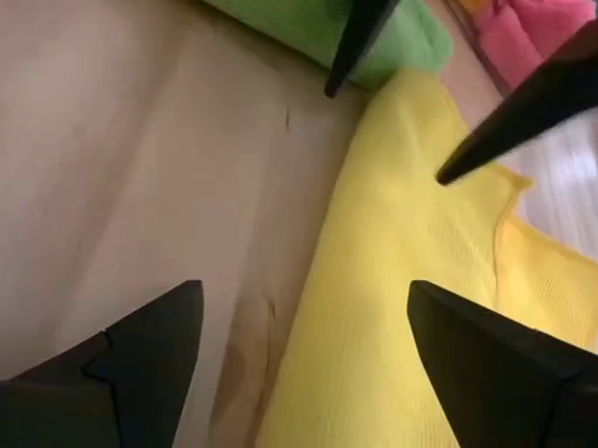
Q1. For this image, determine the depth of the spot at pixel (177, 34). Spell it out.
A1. Five inches.

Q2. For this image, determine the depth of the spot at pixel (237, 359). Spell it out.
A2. Four inches.

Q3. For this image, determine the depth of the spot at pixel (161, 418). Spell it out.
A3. Three inches.

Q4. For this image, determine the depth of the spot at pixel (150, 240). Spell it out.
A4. Four inches.

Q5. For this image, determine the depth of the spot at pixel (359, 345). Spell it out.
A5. Five inches.

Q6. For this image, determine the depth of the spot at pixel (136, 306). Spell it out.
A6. Four inches.

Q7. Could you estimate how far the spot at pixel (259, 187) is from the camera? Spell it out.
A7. Five inches.

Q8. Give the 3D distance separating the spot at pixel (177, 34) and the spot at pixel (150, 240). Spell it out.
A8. Three inches.

